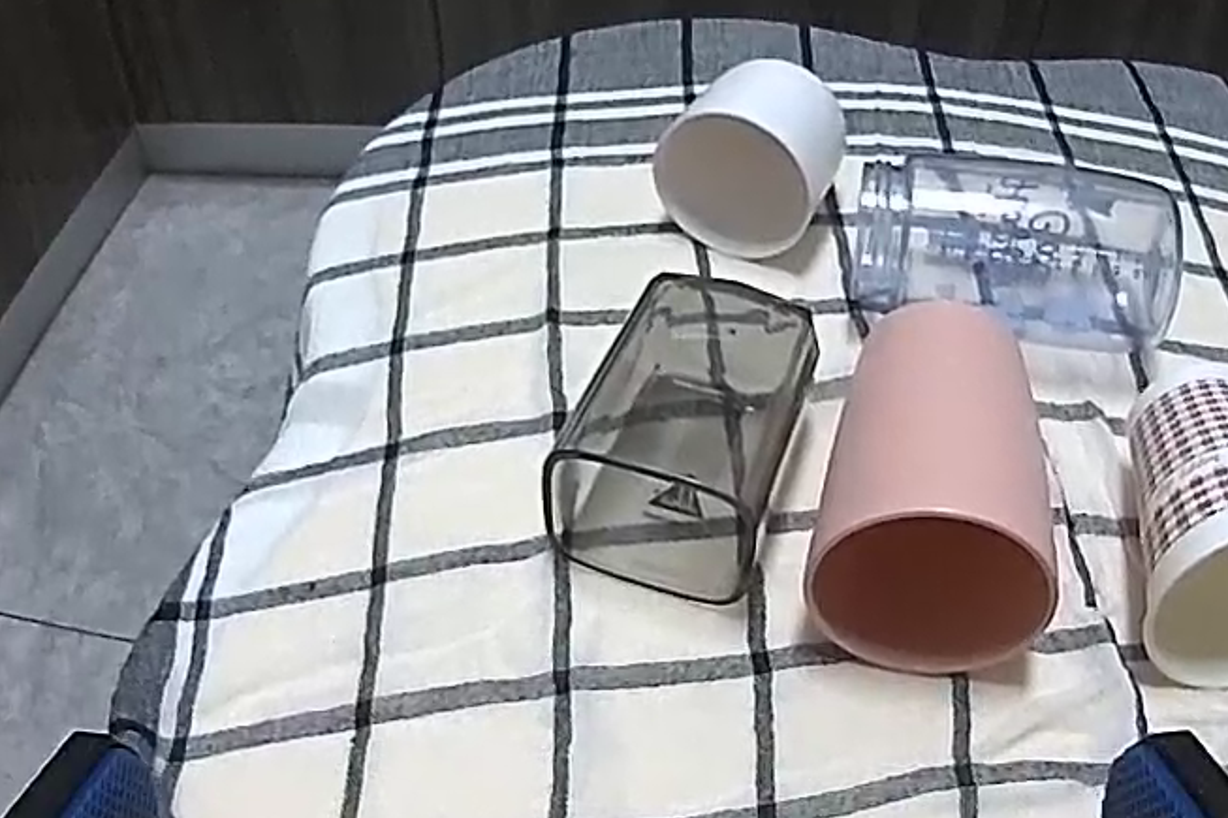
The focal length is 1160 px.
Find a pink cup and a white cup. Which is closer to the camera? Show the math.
Pink cup: pixel (929, 390), depth ~ 34.3 cm
White cup: pixel (741, 170), depth ~ 45.0 cm
Comparison: 34.3 < 45.0
Closer: pink cup
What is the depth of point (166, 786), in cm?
31.9
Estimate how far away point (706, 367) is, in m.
0.375
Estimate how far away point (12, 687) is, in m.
0.879
